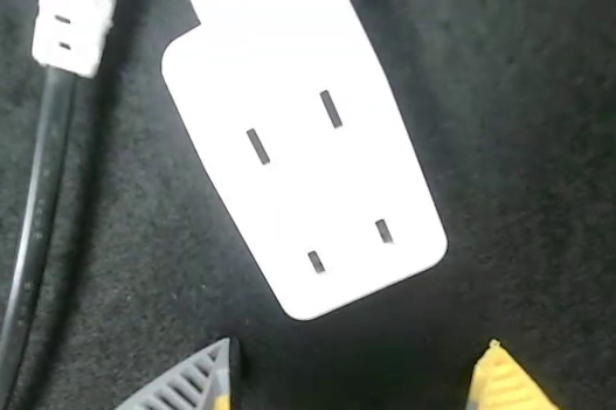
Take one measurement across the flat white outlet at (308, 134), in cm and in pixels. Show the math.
True size ≈ 3.0 cm
Endpoints: (210, 179), (393, 97)
Size in pixels = √((393 − 210)² + (179 − 97)²) = 201 px
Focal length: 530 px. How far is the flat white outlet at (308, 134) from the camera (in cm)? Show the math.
Distance = focal length × true size ÷ size in pixels = 530 × 3.0 ÷ 201 = 7.9 cm
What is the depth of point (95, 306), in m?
0.112
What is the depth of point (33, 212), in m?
0.091
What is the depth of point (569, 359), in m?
0.117
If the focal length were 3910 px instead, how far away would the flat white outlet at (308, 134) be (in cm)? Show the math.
Distance = focal length × true size ÷ size in pixels = 3910 × 3.0 ÷ 201 = 58.4 cm
